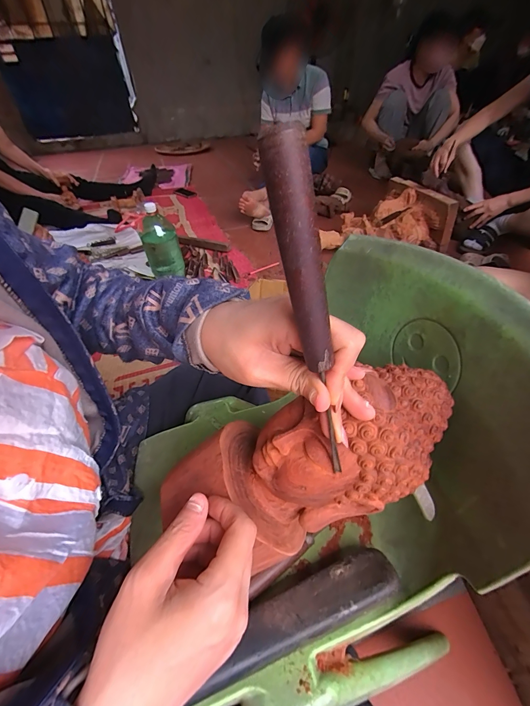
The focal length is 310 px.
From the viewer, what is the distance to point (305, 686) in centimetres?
24.5

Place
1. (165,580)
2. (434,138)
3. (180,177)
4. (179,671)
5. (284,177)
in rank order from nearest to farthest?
(284,177) → (179,671) → (165,580) → (434,138) → (180,177)

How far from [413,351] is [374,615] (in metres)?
0.235

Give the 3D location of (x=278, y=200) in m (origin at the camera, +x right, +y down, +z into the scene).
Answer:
(0.006, -0.063, 0.127)

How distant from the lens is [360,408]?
200mm

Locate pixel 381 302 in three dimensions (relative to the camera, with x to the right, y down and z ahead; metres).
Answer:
(0.115, -0.050, 0.303)

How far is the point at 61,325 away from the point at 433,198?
1.281 metres

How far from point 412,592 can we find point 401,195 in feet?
4.269

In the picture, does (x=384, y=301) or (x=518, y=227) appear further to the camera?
(x=518, y=227)

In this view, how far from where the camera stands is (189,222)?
59.62 inches

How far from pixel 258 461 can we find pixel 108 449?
0.569ft

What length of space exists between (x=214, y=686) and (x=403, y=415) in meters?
0.242

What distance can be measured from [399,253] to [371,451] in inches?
6.97

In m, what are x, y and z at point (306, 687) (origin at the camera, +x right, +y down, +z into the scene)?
(0.033, 0.256, 0.244)

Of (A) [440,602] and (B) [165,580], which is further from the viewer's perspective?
(A) [440,602]

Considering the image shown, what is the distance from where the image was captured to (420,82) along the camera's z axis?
5.162 ft

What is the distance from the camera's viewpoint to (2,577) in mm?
158

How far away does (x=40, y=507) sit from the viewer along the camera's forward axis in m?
0.211

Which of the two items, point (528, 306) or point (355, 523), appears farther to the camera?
point (355, 523)

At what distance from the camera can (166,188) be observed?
194.1cm

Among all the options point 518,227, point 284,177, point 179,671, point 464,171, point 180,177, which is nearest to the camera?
point 284,177

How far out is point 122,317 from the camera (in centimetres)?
27.0

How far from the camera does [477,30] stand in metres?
1.687
